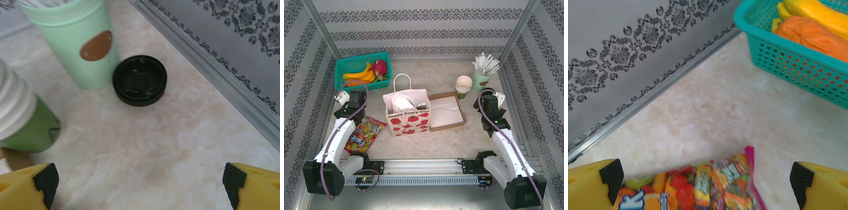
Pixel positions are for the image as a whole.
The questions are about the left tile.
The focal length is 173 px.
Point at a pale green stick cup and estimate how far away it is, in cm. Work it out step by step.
Pixel: (83, 49)
Opposite edges: (53, 51), (108, 12)
Span in pixels = sqrt((108 - 53)^2 + (51 - 12)^2) = 67 px
True span ≈ 9.7 cm
Distance = focal length * true span / span in pixels = 173 * 9.7 / 67 = 25.0 cm
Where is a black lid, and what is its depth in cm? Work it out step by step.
Pixel: (140, 79)
Opposite edges: (112, 80), (166, 80)
Span in pixels = 166 - 112 = 54 px
True span ≈ 8.8 cm
Distance = focal length * true span / span in pixels = 173 * 8.8 / 54 = 28.2 cm
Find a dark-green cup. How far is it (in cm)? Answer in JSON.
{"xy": [32, 131], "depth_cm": 21.4}
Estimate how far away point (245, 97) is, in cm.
31.1
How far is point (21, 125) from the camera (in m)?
0.189
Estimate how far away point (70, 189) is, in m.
0.241
